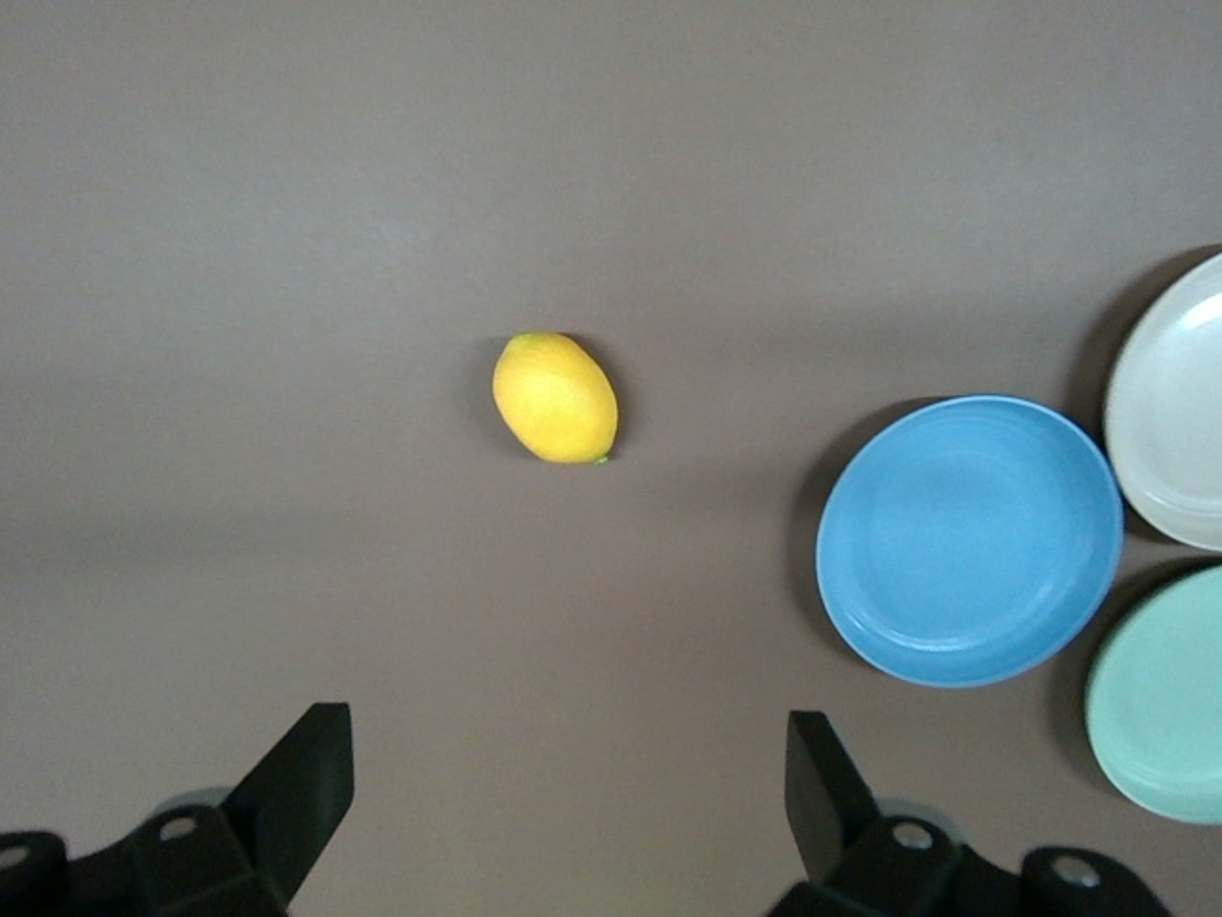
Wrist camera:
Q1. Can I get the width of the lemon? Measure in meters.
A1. 0.07 m.

